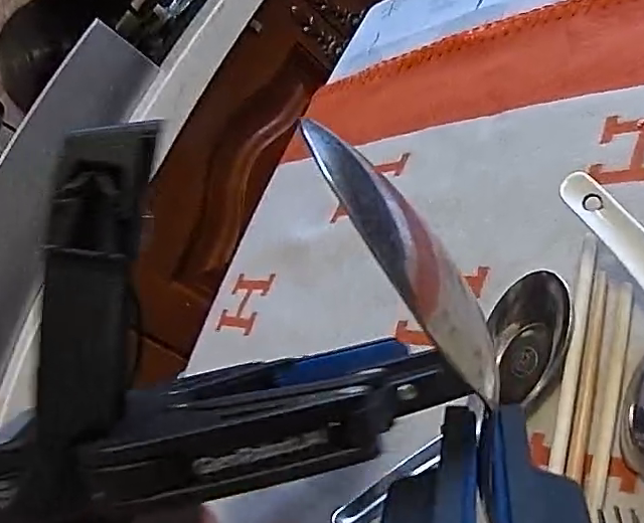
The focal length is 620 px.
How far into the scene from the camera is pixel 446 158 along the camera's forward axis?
1.094ft

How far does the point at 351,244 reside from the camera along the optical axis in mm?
356

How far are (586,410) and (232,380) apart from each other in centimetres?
13.3

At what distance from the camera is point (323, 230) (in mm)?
388

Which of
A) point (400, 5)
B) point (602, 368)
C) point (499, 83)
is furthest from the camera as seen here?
point (400, 5)

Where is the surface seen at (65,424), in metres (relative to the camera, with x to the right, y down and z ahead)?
(-0.073, 0.044, 0.157)

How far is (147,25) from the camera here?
682 mm

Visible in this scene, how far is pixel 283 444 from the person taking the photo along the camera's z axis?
0.524 ft

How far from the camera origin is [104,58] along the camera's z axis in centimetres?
56.8

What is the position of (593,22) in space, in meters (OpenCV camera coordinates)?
(0.145, -0.136, 0.300)

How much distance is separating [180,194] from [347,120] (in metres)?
0.202

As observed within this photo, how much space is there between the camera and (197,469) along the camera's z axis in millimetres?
155

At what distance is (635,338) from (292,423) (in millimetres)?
125

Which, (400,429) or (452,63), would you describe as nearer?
(400,429)

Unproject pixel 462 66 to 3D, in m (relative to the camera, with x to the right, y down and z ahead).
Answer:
(0.085, -0.124, 0.371)

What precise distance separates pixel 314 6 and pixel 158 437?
2.055ft

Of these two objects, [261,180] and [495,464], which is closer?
[495,464]

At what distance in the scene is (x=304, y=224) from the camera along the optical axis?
16.14 inches

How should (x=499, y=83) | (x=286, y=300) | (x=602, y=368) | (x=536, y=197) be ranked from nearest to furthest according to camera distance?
1. (x=602, y=368)
2. (x=536, y=197)
3. (x=499, y=83)
4. (x=286, y=300)

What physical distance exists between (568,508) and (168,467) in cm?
10.5

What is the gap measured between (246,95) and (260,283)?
0.924 feet

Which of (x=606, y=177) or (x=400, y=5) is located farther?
(x=400, y=5)

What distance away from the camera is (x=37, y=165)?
52.5 cm
